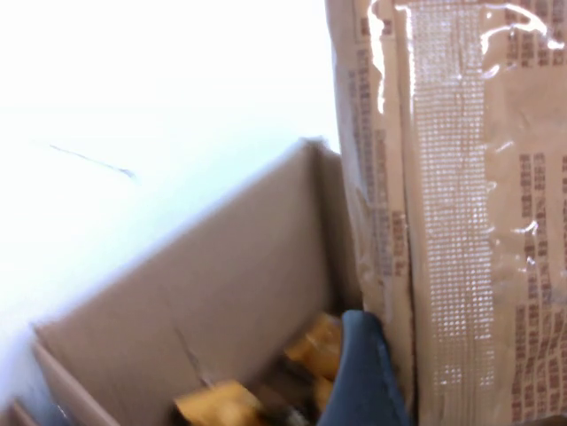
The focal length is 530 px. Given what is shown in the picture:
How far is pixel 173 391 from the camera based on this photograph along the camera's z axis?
0.40m

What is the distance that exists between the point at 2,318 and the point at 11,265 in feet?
0.10

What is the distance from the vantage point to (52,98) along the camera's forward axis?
30.7cm

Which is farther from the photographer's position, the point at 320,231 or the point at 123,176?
the point at 320,231

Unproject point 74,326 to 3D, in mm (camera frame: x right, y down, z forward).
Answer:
(-128, 68, 328)

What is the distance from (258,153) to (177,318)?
0.14 m

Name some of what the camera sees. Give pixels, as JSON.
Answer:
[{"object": "packet", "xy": [461, 223]}]

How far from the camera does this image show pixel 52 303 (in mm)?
336

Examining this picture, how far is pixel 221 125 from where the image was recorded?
398 millimetres

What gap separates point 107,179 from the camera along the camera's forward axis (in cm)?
34.3

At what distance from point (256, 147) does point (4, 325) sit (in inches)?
8.55

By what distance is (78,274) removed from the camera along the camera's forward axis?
0.34 m

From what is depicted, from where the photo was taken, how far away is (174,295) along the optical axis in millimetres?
377

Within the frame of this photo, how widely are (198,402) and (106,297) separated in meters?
0.12

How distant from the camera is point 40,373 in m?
0.34

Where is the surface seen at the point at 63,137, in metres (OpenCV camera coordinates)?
(-0.131, -0.046, 0.317)

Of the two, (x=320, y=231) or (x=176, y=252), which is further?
(x=320, y=231)
